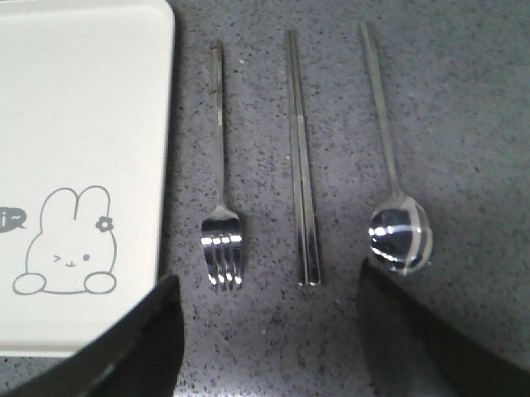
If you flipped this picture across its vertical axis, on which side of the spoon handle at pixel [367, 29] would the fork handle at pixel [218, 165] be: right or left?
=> right
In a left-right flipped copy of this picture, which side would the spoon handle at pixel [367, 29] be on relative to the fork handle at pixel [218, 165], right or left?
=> left
